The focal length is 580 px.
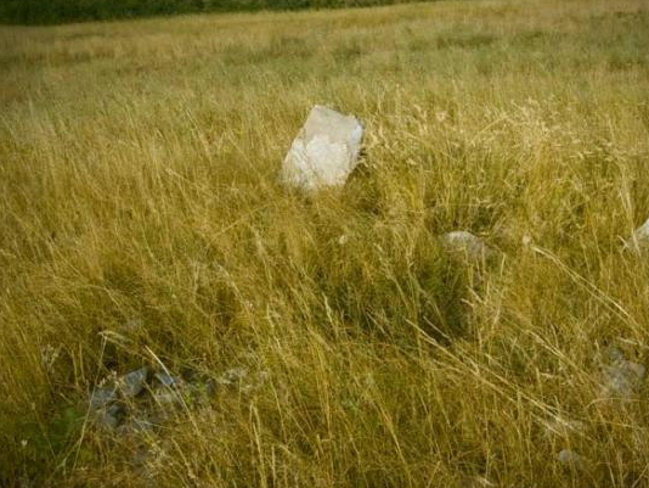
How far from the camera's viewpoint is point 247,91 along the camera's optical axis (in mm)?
7831

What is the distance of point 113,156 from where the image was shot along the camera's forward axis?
15.8 ft

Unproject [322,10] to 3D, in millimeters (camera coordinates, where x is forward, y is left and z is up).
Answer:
(33964, 66, 13539)

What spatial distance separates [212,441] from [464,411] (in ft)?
2.51

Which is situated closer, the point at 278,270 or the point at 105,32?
the point at 278,270

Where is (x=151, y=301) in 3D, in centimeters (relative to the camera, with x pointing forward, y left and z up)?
(269, 78, -26)

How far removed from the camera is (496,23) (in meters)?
17.9

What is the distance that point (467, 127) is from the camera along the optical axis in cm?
450

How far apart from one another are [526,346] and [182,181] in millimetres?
2892

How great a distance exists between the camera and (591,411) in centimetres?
172

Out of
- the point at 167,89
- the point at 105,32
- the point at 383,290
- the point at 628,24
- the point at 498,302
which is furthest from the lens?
the point at 105,32

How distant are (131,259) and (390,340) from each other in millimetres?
1633

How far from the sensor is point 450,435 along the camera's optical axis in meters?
1.74

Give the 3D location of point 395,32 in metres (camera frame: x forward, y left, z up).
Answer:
(18.26, -2.26, 6.66)

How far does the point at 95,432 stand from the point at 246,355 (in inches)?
21.6

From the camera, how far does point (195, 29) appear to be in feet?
86.9

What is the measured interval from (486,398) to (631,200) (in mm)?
1962

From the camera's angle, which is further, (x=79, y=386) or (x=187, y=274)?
(x=187, y=274)

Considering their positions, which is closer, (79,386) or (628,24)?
(79,386)

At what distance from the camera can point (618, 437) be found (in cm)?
157

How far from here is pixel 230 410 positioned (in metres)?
1.96

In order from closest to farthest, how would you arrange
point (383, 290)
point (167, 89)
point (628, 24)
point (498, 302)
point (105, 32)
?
1. point (498, 302)
2. point (383, 290)
3. point (167, 89)
4. point (628, 24)
5. point (105, 32)

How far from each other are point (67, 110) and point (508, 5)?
72.4 feet
